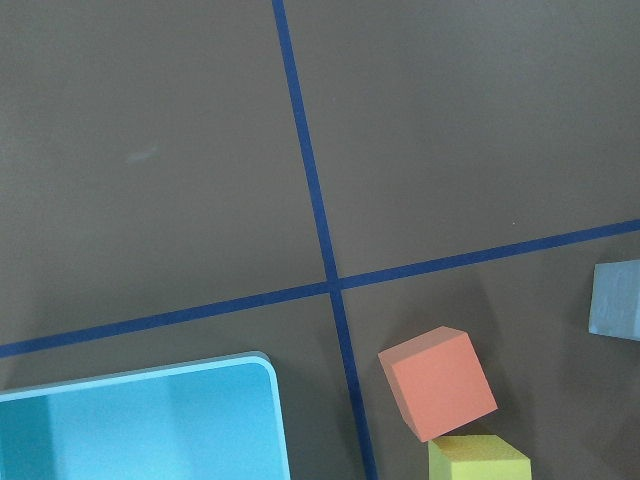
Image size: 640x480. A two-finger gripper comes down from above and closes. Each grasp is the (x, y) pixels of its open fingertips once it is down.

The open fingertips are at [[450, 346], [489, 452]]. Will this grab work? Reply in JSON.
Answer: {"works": false, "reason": "finger_hits_object"}

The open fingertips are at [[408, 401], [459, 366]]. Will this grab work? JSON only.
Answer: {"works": false, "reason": "too_narrow"}

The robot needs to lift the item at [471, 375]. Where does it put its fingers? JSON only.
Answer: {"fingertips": [[384, 400], [479, 357]]}

